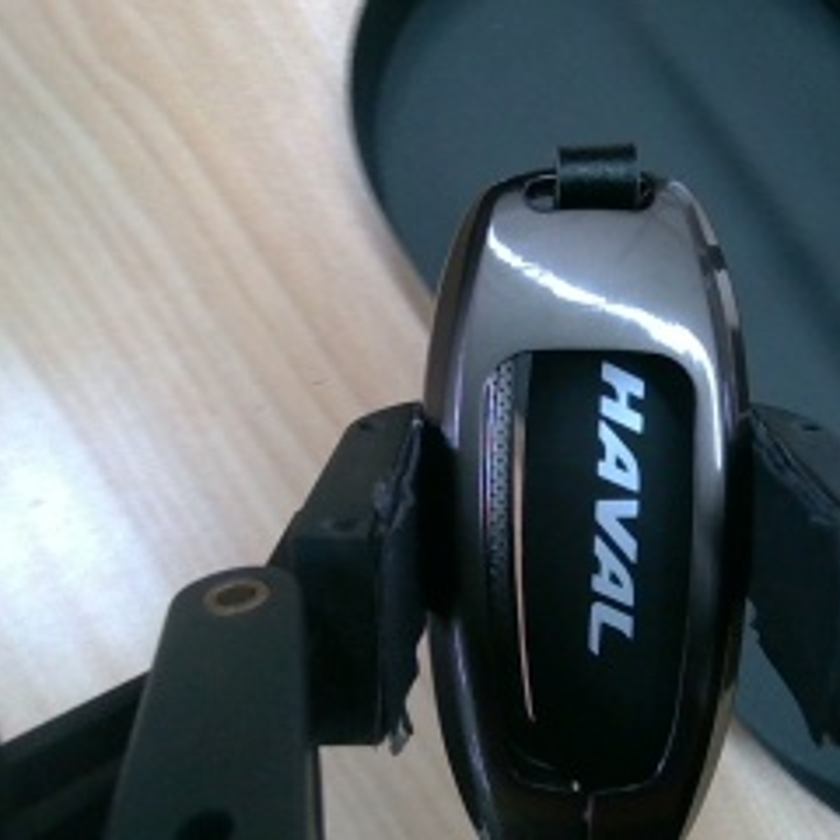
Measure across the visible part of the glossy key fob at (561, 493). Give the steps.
True size ≈ 3.4 cm
Edges: (446, 493), (736, 493)
Size in pixels = 736 - 446 = 290 px
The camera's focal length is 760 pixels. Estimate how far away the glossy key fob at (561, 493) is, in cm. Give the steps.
Distance = focal length * true size / size in pixels = 760 * 3.4 / 290 = 8.9 cm
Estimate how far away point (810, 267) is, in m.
0.217
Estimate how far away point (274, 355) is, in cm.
22.1
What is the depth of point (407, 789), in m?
0.207
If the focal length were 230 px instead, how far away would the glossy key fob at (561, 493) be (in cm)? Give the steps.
Distance = focal length * true size / size in pixels = 230 * 3.4 / 290 = 2.7 cm
